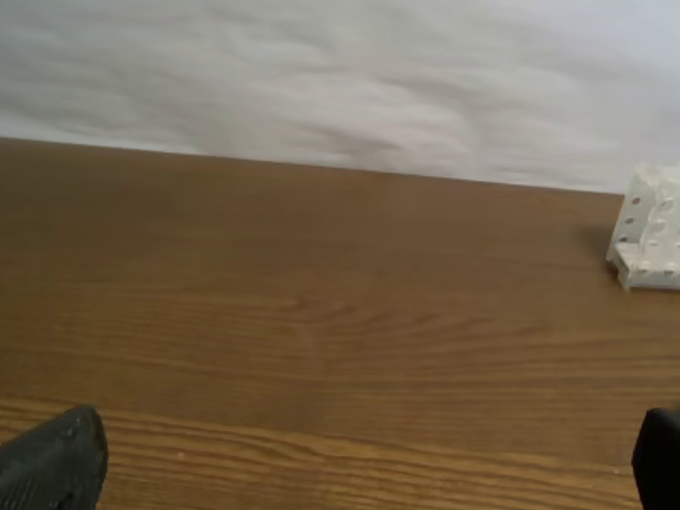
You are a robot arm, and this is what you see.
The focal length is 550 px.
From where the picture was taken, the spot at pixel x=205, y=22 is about fifty-eight centimetres away.
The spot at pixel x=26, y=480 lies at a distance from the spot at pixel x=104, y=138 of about sixty-six centimetres.
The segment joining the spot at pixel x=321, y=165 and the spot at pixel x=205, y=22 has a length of twenty centimetres.
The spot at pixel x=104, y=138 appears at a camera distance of sixty-seven centimetres.
